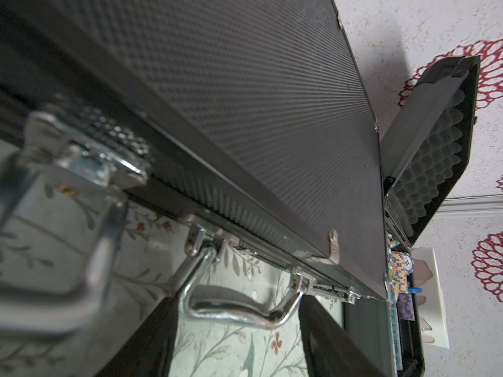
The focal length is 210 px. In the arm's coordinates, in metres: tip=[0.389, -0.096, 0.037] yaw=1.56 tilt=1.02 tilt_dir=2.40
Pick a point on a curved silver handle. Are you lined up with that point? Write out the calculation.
Curved silver handle: at (221, 309)
Where the gripper would land if it went straight down: (208, 296)
Offset right in the picture ≈ 0.008 m
Offset up in the picture ≈ -0.007 m
Picture right, in the arm's axes = (cos(yaw), sin(yaw)) = (cos(1.56), sin(1.56)) = (0.011, 1.000)
Picture up, in the arm's axes = (-sin(yaw), cos(yaw)) = (-1.000, 0.011)
Move = offset right × picture right + offset up × picture up = 0.008 × (0.011, 1.000) + (-0.007) × (-1.000, 0.011) = (0.007, 0.008) m
Target = tip + move = (0.389, -0.096) + (0.007, 0.008) = (0.396, -0.088) m
Distance to move = √(0.007² + 0.008²) = 0.011 m
Lined up (within 0.02 m)? 0.011 < 0.02, so yes
